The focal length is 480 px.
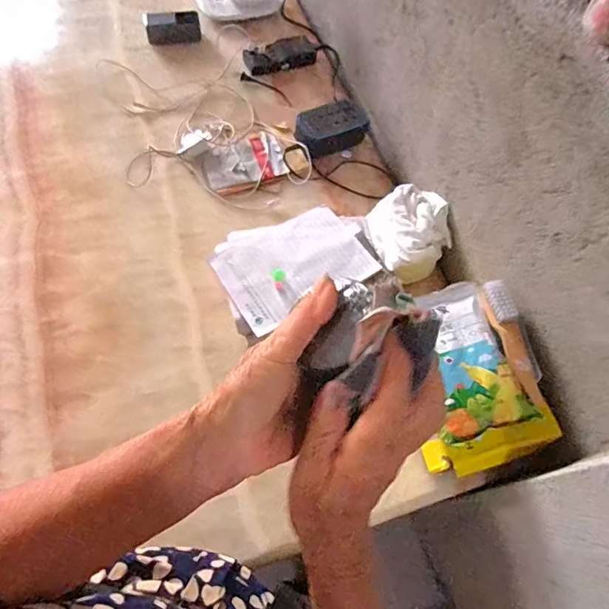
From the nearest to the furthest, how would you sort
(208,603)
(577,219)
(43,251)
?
(208,603)
(577,219)
(43,251)

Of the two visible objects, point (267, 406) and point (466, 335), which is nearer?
point (267, 406)

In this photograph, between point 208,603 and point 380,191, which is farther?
point 380,191

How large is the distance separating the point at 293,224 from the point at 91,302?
394 mm

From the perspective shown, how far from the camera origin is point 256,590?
399mm

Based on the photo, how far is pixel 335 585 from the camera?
28.1 centimetres

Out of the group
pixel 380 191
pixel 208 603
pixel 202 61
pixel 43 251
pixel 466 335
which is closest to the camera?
pixel 208 603

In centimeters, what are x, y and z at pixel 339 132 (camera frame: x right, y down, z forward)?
(7.5, -36.5, 101.6)

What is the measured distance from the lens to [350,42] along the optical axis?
44.27 inches

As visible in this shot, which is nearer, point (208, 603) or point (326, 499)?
point (326, 499)

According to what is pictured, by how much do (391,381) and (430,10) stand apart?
2.531 ft

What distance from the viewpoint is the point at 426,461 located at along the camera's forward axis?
29.39 inches

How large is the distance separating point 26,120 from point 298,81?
61.3 cm

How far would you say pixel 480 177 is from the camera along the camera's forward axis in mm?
782

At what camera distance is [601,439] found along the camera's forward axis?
651 mm

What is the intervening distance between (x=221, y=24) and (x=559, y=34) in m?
0.875

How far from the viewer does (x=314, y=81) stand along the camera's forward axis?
113.6 centimetres

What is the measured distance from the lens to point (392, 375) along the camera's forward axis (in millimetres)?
263

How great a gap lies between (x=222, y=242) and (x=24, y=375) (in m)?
0.400

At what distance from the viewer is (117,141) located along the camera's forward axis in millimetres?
1041

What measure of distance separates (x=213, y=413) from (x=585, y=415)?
2.020 ft

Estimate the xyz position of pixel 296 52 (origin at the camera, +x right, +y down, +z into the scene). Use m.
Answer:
(-0.019, -0.620, 1.179)

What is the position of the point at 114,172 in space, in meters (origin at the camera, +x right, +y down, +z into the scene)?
(-0.397, -0.275, 0.998)
